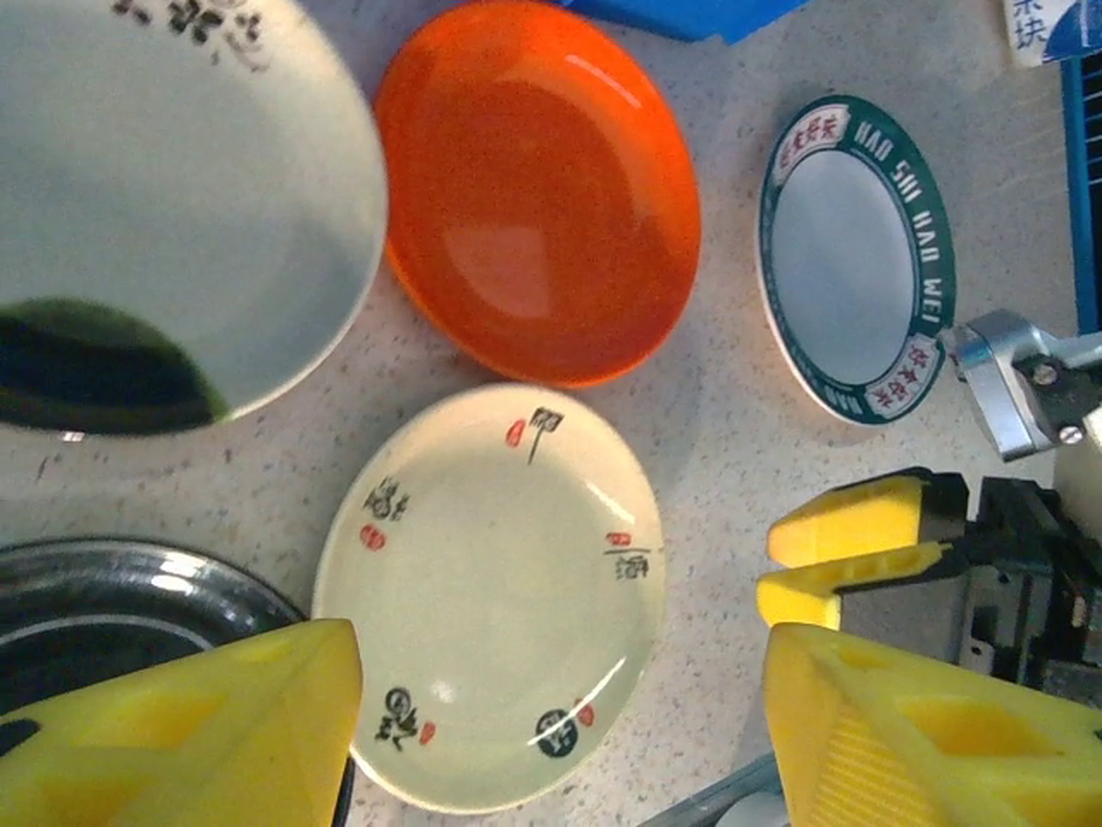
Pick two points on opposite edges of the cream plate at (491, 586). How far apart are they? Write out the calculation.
True size ≈ 15.0 cm
Edge pixels: (439, 402), (550, 792)
Apparent size = √((550 - 439)² + (792 - 402)²) = 405 px
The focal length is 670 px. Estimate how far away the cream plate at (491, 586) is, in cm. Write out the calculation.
Depth = focal length · true size / apparent size = 670 · 15.0 / 405 = 24.8 cm
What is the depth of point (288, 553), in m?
0.223
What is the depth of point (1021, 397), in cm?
20.1
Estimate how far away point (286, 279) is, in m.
0.221
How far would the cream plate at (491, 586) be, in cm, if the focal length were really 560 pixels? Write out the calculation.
Depth = focal length · true size / apparent size = 560 · 15.0 / 405 = 20.7 cm
